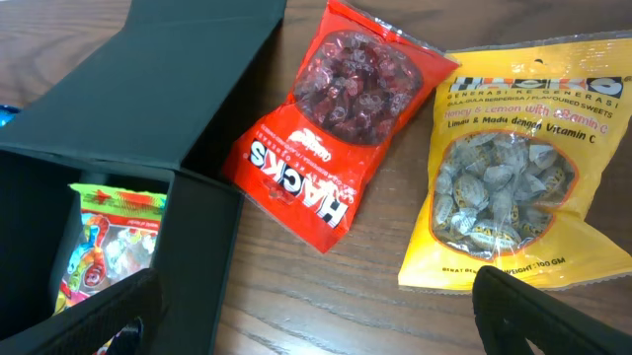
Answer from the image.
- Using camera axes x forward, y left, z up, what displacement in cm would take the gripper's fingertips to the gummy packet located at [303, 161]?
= (12.9, 0.6, 4.5)
